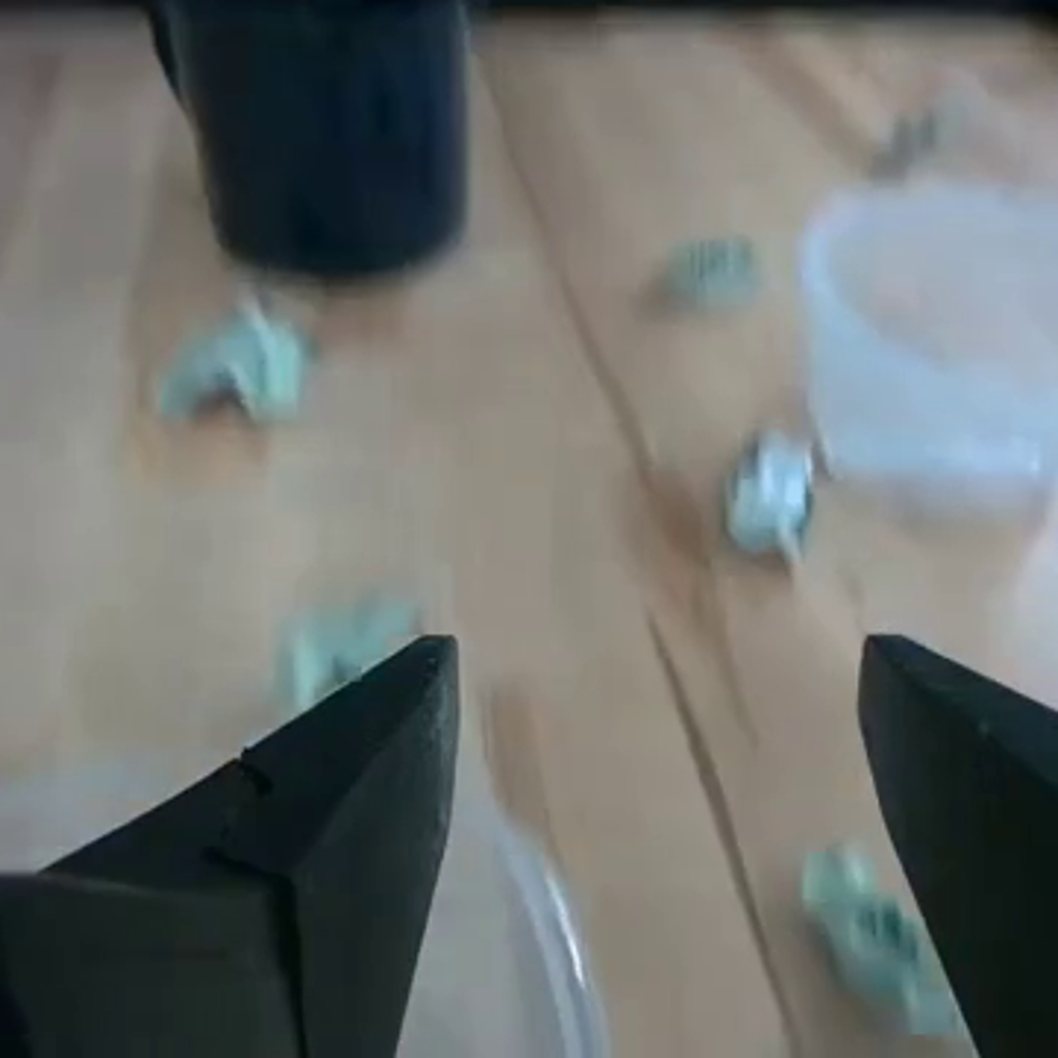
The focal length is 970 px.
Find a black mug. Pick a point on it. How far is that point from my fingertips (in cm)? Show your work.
Where the fingertips would meet: pixel (684, 688), depth ≈ 10.9 cm
Black mug: pixel (318, 83), depth ≈ 26.8 cm
Forward = object depth − fingertip depth = 26.8 − 10.9 = 15.9 cm
Right of the fingertips ≈ -8.7 cm
Down from the fingertips ≈ -14.2 cm
Total distance = √(forward² + right² + down²) = √(15.9² + (-8.7)² + (-14.2)²) = 23.0 cm
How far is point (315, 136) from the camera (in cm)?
28.0
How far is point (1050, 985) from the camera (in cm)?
7.1
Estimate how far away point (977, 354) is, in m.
0.32
